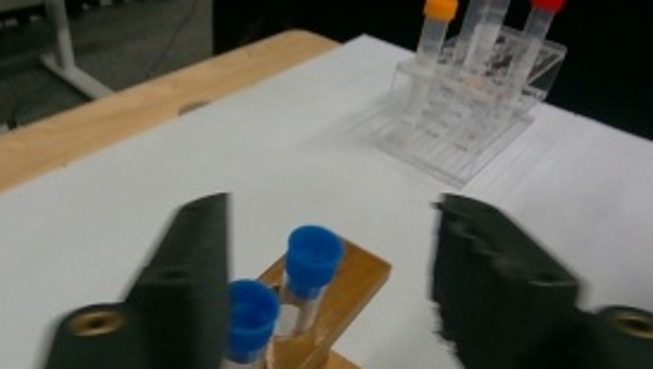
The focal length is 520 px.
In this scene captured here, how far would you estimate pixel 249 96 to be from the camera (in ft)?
1.569

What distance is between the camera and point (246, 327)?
0.359 ft

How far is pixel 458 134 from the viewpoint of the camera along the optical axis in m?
0.413

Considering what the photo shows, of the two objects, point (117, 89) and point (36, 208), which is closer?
point (36, 208)

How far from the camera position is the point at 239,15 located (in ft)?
5.008

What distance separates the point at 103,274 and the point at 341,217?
0.158 metres

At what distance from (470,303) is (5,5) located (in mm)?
1830

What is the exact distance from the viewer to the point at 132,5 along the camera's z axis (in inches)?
91.99

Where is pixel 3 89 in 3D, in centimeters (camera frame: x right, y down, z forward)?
(-104.4, -31.0, 160.4)

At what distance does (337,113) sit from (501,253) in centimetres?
39.9

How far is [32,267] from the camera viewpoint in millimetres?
277

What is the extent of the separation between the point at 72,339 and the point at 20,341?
0.220 meters

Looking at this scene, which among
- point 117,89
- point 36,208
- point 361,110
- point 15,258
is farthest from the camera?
point 117,89

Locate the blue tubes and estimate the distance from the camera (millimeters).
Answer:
(313,260), 146 millimeters

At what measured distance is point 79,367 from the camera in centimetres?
5.8

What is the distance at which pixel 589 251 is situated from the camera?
1.200ft

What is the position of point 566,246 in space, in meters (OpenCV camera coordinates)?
(0.164, 0.043, 0.367)

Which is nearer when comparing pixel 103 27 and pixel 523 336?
pixel 523 336
